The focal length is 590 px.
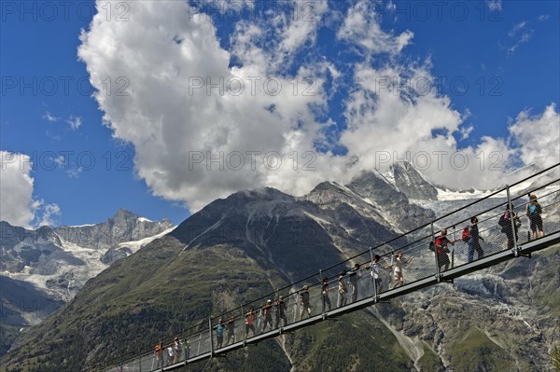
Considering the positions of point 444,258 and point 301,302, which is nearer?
point 444,258

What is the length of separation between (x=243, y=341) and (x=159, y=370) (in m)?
12.3

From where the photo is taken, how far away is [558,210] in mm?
28984

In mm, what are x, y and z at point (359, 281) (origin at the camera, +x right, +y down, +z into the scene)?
(4265, 5088, 31594)

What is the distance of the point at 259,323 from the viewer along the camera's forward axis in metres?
38.4

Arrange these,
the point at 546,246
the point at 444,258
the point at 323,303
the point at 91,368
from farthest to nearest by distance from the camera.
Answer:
the point at 91,368
the point at 323,303
the point at 444,258
the point at 546,246

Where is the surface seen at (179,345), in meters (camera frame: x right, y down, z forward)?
(-7.74, 12.31, 45.59)

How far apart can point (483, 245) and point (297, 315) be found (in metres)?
13.4

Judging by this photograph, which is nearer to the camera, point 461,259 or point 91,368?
point 461,259

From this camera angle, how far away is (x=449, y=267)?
27.2 m

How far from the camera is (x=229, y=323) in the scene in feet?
132

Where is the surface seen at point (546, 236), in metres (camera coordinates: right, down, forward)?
(10.11, 1.91, 22.42)

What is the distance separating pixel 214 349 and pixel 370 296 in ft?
51.2

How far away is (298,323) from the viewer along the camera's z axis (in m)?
34.7

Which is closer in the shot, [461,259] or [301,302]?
[461,259]

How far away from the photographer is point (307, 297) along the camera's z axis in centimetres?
3425

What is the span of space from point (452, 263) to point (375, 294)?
196 inches

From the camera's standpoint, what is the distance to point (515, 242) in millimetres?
23406

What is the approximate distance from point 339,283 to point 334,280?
92.5 inches

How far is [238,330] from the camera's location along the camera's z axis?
40.4 meters

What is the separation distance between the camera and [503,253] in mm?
23938

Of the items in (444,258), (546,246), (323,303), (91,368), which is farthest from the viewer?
(91,368)

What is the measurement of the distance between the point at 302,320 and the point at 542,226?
15607 millimetres
